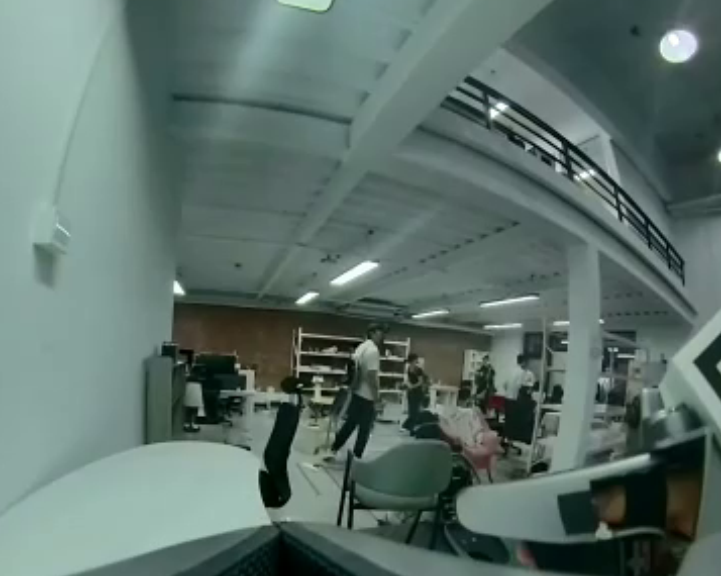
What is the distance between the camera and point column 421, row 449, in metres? 1.14 metres
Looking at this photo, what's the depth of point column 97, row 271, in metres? 0.75 metres
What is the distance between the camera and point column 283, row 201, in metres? 2.97 metres
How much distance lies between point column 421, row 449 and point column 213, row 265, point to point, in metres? 4.27 metres
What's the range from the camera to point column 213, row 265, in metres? 4.44 metres
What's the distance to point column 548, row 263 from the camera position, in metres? 4.42 metres
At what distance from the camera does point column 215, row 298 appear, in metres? 4.42 metres
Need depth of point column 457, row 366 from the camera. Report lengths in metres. 5.49 metres
